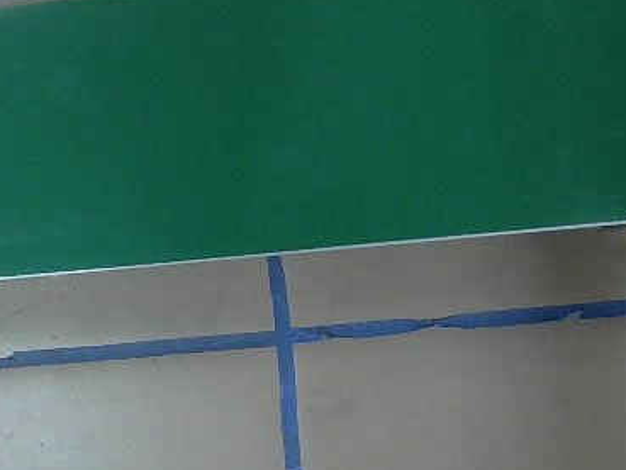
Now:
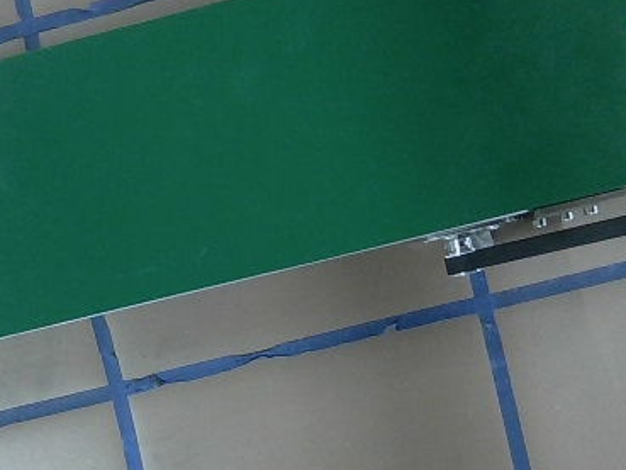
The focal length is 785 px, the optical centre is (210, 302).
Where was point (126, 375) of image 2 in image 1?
[294, 323]
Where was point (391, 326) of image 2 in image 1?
[574, 313]
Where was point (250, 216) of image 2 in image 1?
[475, 173]
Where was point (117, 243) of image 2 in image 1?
[335, 181]
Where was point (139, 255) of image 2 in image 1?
[356, 197]
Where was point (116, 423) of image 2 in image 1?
[277, 369]
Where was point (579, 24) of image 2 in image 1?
out of view
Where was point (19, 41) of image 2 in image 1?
out of view
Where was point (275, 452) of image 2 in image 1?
[434, 423]
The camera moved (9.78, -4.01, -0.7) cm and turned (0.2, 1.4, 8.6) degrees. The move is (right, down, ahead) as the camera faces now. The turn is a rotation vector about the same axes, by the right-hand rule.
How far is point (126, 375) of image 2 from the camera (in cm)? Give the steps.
In image 1: (294, 323)
Lens distortion: small
Corrected for the turn = (294, 323) rotated by (-0.2, -1.4, -8.6) degrees = (277, 314)
Shift in x = 277 - 126 = 151 px
Pixels from centre = 277 - 210 = 67 px
Depth = (focal length * move right - pixels from centre * move ahead) / shift = (785 * 9.78 - 67 * (-0.7)) / 151 = (7677.3 - (-46.9)) / 151 = 7724.2 / 151 = 51.2 cm
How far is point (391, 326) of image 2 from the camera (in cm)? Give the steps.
In image 1: (574, 313)
Lens distortion: small
Corrected for the turn = (574, 313) rotated by (-0.2, -1.4, -8.6) degrees = (549, 263)
Shift in x = 549 - 391 = 158 px
Pixels from centre = 549 - 210 = 339 px
Depth = (focal length * move right - pixels from centre * move ahead) / shift = (785 * 9.78 - 339 * (-0.7)) / 158 = (7677.3 - (-237.3)) / 158 = 7914.6 / 158 = 50.1 cm
